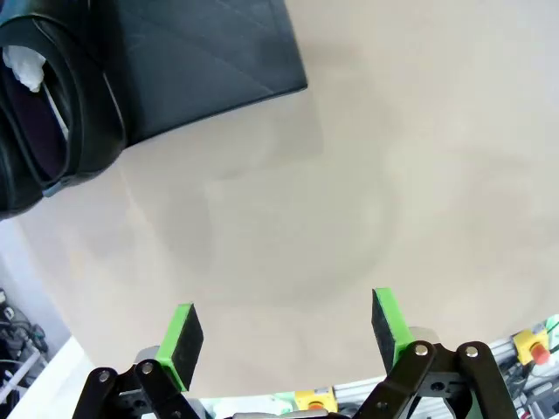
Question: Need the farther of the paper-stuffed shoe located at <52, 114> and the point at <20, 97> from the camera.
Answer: The paper-stuffed shoe located at <52, 114>.

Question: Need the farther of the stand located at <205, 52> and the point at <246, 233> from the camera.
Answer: The point at <246, 233>.

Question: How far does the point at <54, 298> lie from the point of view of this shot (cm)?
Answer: About 40.9 cm.

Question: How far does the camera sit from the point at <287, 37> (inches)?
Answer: About 8.2 in.

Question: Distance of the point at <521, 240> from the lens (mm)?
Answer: About 320 mm.

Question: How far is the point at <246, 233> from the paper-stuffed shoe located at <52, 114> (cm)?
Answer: About 22.8 cm.

